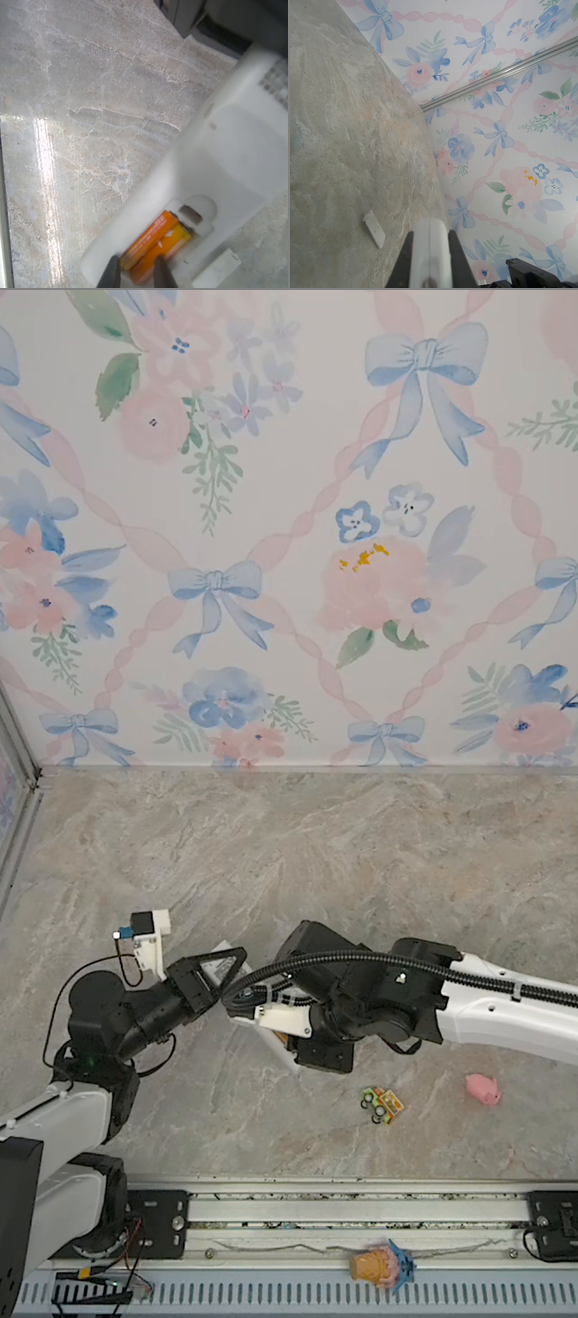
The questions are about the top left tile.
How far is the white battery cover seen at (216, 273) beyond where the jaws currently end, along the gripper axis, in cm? Roughly 7.5 cm
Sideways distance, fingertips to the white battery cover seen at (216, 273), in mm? 95 mm right
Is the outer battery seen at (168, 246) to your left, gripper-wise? No
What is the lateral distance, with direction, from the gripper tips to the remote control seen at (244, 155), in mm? 44 mm right
